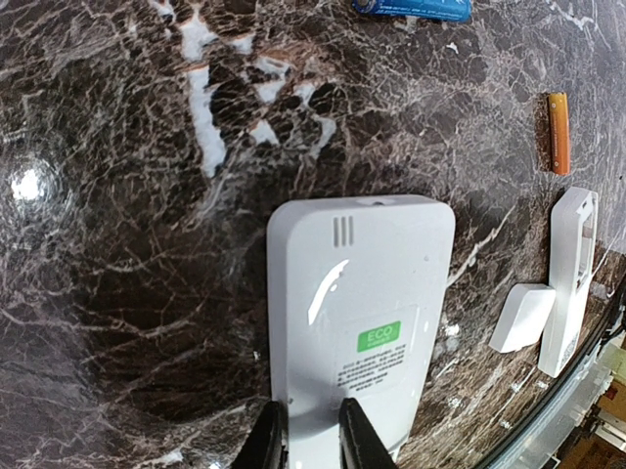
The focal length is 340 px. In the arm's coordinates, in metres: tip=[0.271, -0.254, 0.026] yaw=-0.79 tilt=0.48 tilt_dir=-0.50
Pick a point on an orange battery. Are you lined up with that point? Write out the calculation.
Orange battery: at (558, 100)
Spot straight below the gripper: (312, 413)
Gap right in the picture ≈ 0.141 m
Gap up in the picture ≈ 0.104 m
Picture right, in the arm's axes = (cos(yaw), sin(yaw)) = (cos(-0.79), sin(-0.79)) = (0.704, -0.710)
Picture up, in the arm's axes = (-sin(yaw), cos(yaw)) = (0.710, 0.704)
Move = gap right · picture right + gap up · picture up = 0.141 · (0.704, -0.710) + 0.104 · (0.710, 0.704) = (0.173, -0.027) m
Target = tip + move = (0.271, -0.254) + (0.173, -0.027) = (0.444, -0.281) m
Length of the move = √(0.173² + (-0.027)²) = 0.175 m
Lined up (within 0.02 m)? 0.175 ≥ 0.02, so no
